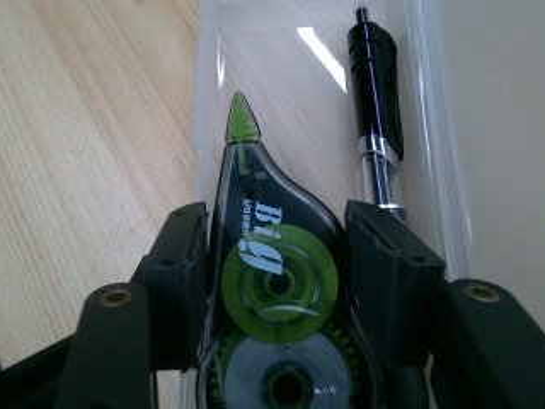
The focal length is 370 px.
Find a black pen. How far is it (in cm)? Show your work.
Pixel: (373, 50)
Edge pixels: (356, 116), (398, 112)
Apparent size = √((398 - 356)² + (116 - 112)²) = 42 px
Actual size ≈ 1.4 cm
Depth = focal length × actual size / apparent size = 370 × 1.4 / 42 = 12.3 cm
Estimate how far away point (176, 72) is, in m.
0.148
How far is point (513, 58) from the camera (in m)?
0.130
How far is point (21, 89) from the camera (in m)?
0.157
